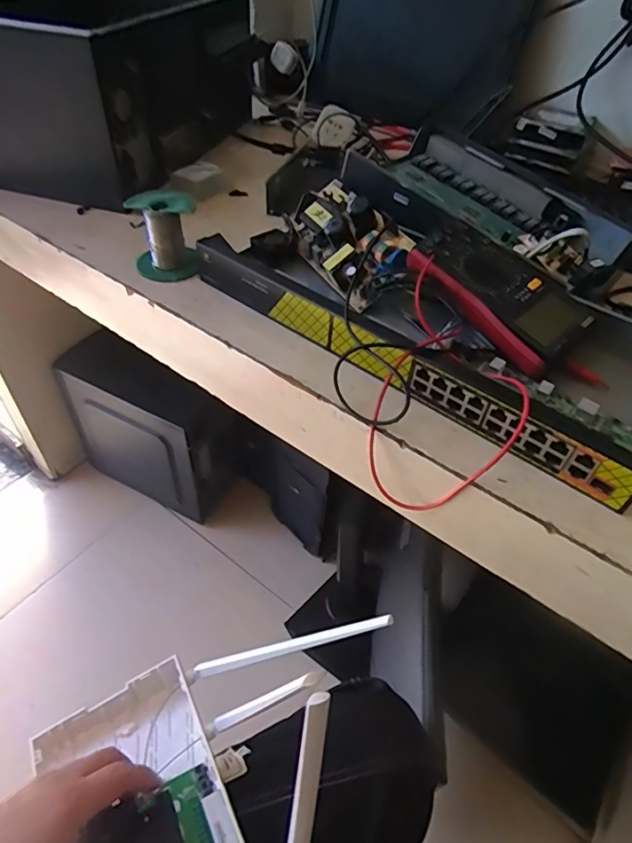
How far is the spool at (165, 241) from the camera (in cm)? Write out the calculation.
Edge pixels: (161, 189), (161, 282)
Real span ≈ 9.5 cm
Span in pixels = 282 - 189 = 93 px
Focal length ≈ 510 px
Distance from the camera = focal length * real span / span in pixels = 510 * 9.5 / 93 = 52.1 cm
